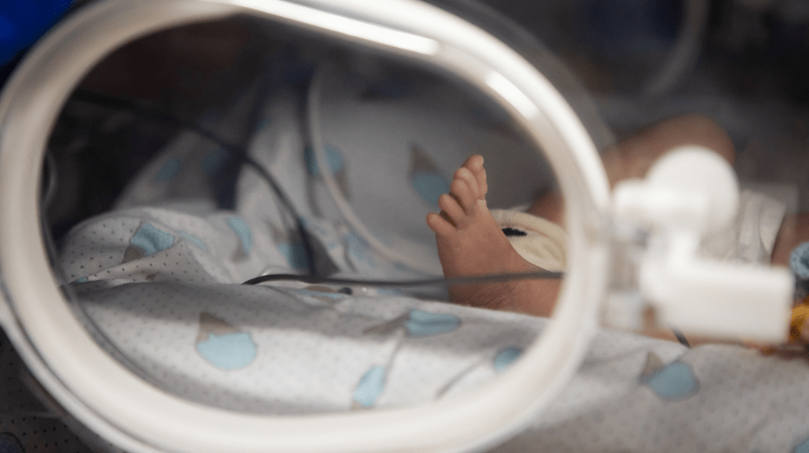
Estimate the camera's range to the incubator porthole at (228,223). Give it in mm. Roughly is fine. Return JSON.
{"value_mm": 250}

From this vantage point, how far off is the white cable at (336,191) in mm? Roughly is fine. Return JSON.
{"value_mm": 276}

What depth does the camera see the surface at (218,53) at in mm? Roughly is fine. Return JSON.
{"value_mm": 300}

